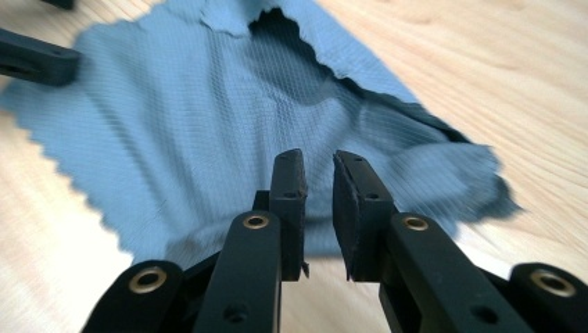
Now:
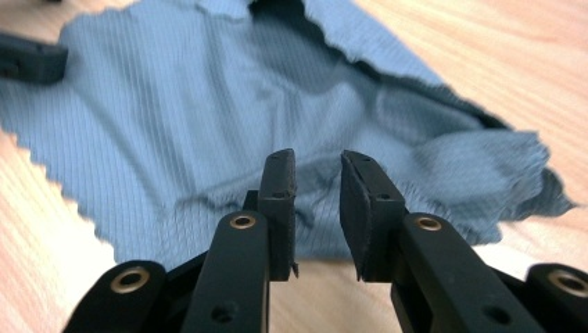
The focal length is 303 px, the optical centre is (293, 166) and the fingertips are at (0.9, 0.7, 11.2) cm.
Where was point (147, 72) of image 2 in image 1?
[154, 79]
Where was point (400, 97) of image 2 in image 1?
[379, 112]
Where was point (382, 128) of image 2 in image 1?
[363, 138]
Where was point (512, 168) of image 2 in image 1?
[471, 175]
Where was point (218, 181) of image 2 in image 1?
[215, 181]
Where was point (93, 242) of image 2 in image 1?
[98, 231]
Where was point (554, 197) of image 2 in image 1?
[505, 202]
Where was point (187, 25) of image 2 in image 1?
[192, 38]
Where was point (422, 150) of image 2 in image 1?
[397, 159]
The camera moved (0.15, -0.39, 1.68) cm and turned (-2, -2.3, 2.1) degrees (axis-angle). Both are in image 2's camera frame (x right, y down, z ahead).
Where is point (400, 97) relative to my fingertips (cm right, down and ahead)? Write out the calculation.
In image 1: (379, 112)
Lens distortion: small
Without the rotation = (379, 112) rotated by (2, 2.3, -2.1) degrees = (391, 97)
Disparity in x = 391 − 400 = -9 px, too small to triangulate
Depth ≈ 14.7 cm
Right of the camera = (x − centre x) × depth ÷ focal length = (400 − 293) × 14.7 ÷ 303 = 5.2 cm
Down from the camera = (y − centre y) × depth ÷ focal length = (97 − 166) × 14.7 ÷ 303 = -3.3 cm
From the fingertips = (right, down, depth) − fingertips = (5.2, -3.3, 14.7) − (0.9, 0.7, 11.2) = (4.3, -4.0, 3.5) cm
Between the fingers? no
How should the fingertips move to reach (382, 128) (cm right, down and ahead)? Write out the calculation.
In image 1: (363, 138)
Lens distortion: small
Without the rotation = (363, 138) rotated by (2, 2.3, -2.1) degrees = (375, 124)
Disparity in x = 375 − 382 = -7 px, too small to triangulate
Depth ≈ 15.0 cm
Right of the camera = (x − centre x) × depth ÷ focal length = (382 − 293) × 15.0 ÷ 303 = 4.4 cm
Down from the camera = (y − centre y) × depth ÷ focal length = (128 − 166) × 15.0 ÷ 303 = -1.9 cm
From the fingertips = (right, down, depth) − fingertips = (4.4, -1.9, 15.0) − (0.9, 0.7, 11.2) = (3.5, -2.6, 3.8) cm
Between the fingers? no
